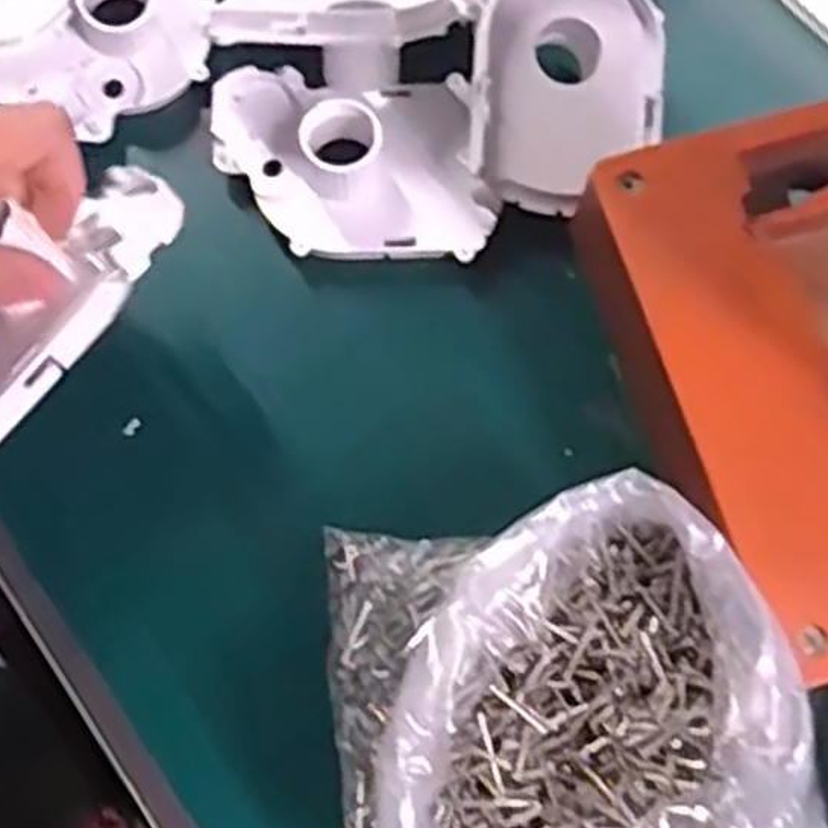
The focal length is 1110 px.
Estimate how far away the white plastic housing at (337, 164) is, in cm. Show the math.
Opposite edges: (215, 165), (483, 185)
Actual span ≈ 9.3 cm
Span in the image = sqrt((483 - 215)^2 + (185 - 165)^2) = 269 px
Depth = focal length * actual span / span in the image = 1110 * 9.3 / 269 = 38.4 cm
